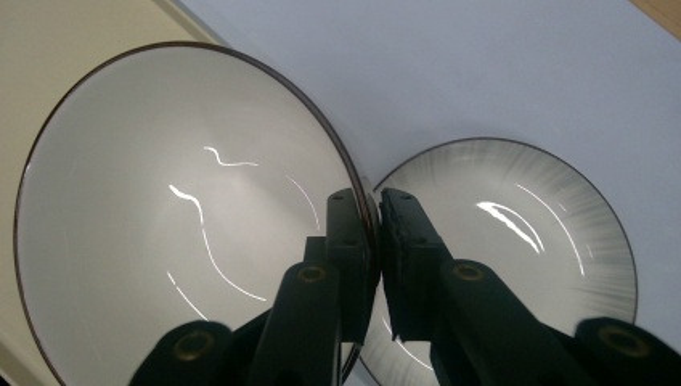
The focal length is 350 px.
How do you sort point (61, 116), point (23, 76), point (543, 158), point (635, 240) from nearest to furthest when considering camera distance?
point (61, 116) → point (543, 158) → point (635, 240) → point (23, 76)

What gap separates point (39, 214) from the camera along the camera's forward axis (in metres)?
0.128

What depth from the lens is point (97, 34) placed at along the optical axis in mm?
263

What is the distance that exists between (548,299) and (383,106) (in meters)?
0.172

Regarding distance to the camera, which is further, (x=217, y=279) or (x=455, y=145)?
(x=455, y=145)

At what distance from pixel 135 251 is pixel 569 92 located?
11.42 inches

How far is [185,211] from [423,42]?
0.204 metres

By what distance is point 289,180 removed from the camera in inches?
5.46

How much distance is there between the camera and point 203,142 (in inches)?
4.98

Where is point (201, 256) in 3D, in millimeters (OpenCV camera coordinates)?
(-61, 28, 154)

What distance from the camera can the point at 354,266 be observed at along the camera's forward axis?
0.234 ft

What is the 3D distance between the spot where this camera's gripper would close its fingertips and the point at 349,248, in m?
0.042

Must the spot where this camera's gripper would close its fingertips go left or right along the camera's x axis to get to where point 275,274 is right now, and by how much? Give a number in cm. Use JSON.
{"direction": "left", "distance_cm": 3.7}

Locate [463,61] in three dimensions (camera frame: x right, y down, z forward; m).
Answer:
(0.090, -0.095, 0.254)

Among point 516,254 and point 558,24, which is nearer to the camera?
point 516,254

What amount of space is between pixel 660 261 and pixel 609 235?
0.059m

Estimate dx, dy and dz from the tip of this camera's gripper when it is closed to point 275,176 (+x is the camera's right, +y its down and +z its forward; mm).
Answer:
(-34, -13, 27)

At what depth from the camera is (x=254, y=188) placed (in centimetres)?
14.5

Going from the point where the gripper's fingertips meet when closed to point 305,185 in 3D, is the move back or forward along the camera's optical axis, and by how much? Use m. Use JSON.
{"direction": "forward", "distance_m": 0.026}

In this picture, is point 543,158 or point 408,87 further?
point 408,87

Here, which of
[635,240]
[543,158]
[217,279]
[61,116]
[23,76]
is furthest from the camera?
[23,76]

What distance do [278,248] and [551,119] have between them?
0.714ft

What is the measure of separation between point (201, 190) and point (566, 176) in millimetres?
213

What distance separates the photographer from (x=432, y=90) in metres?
0.254

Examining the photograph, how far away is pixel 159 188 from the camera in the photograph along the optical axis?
0.473ft

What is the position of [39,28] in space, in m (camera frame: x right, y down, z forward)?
(-0.229, -0.125, 0.265)

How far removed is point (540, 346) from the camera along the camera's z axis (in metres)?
0.049
